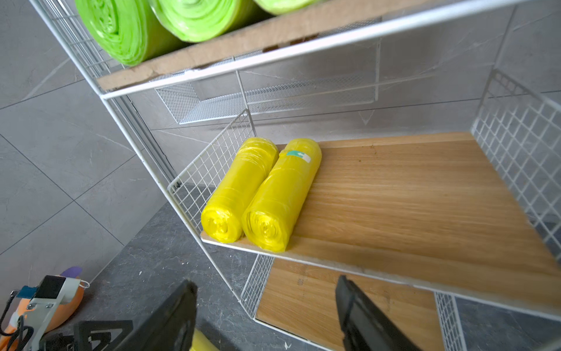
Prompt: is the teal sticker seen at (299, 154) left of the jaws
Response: Nope.

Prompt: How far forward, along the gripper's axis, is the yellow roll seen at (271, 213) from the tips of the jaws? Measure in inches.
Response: 2.9 in.

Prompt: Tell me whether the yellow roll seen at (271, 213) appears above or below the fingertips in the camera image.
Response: Above.

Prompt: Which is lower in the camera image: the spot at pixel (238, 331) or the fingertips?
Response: The spot at pixel (238, 331).

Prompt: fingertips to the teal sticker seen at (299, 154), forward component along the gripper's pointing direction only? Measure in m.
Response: 0.150 m.

